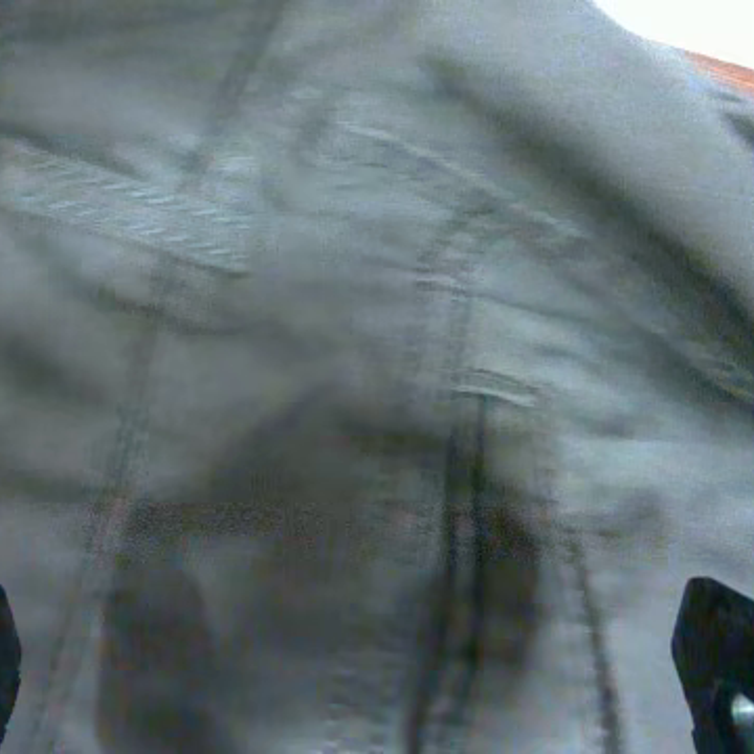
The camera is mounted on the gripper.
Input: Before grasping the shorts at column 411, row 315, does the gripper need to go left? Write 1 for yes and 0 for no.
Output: 0
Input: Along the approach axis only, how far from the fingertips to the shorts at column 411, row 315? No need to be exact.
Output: 4 inches.
